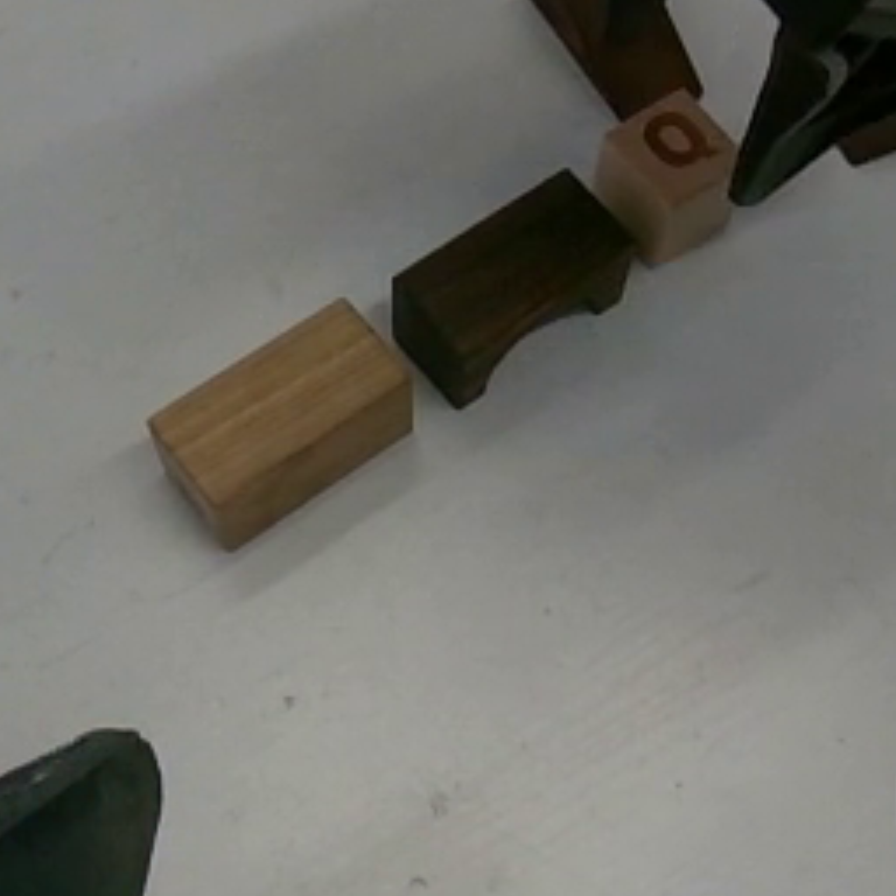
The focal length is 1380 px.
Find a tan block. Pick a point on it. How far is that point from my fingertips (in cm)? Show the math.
Where the fingertips would meet: pixel (522, 766), depth: about 14.9 cm
Tan block: pixel (313, 404), depth: about 33.7 cm
Forward = object depth - fingertip depth = 33.7 - 14.9 = 18.8 cm
Right of the fingertips: about -5.8 cm
Down from the fingertips: about -6.7 cm
Total distance = sqrt(forward^2 + right^2 + down^2) = sqrt(18.8^2 + (-5.8)^2 + (-6.7)^2) = 20.8 cm
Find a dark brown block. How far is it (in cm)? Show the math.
Location: (547, 257)
Edge pixels: (471, 228), (539, 326)
Size in the image = sqrt((539 - 471)^2 + (326 - 228)^2) = 119 px
Actual size: about 3.2 cm
Depth = focal length * actual size / size in the image = 1380 * 3.2 / 119 = 37.1 cm
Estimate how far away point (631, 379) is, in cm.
38.4
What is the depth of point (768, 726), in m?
0.354
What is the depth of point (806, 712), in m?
0.356
